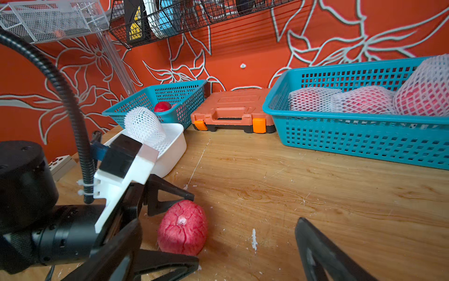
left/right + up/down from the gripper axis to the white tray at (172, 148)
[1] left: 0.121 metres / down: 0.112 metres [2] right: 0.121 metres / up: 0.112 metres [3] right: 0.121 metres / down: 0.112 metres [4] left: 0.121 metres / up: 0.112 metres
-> [1]
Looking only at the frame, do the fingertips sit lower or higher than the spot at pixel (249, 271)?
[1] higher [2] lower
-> [1]
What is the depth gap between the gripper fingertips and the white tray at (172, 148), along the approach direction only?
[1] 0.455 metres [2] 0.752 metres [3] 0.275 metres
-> [3]
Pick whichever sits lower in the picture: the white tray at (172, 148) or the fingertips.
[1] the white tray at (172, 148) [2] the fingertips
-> [2]
